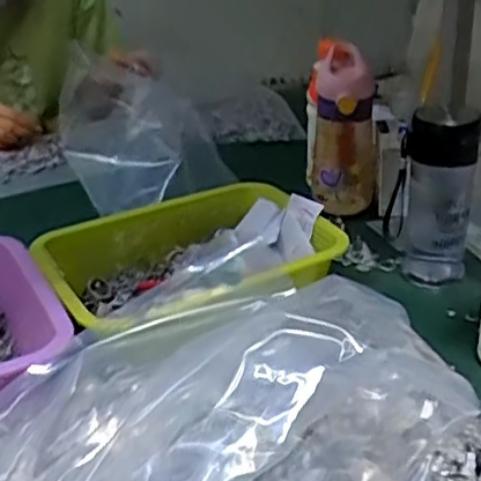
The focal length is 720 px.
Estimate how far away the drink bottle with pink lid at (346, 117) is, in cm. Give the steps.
Edges: (341, 40), (343, 216)
Real span ≈ 22.0 cm
Span in pixels = √((343 - 341)² + (216 - 40)²) = 176 px
Distance from the camera = focal length · real span / span in pixels = 720 · 22.0 / 176 = 90.0 cm
